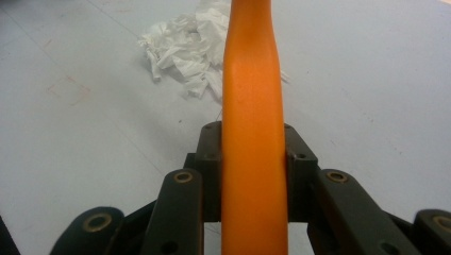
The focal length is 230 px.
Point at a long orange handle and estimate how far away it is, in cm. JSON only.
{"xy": [254, 216], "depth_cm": 7.4}
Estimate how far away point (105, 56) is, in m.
0.268
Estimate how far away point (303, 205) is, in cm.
7.8
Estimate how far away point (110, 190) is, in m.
0.187
